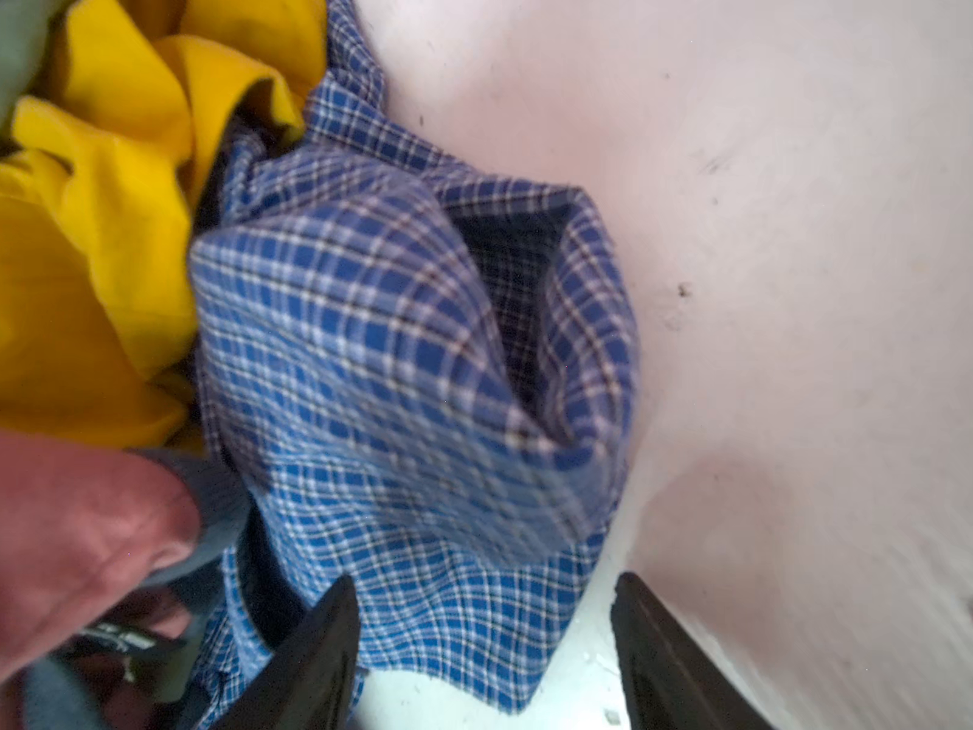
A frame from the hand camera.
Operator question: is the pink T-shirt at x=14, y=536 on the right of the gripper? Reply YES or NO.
NO
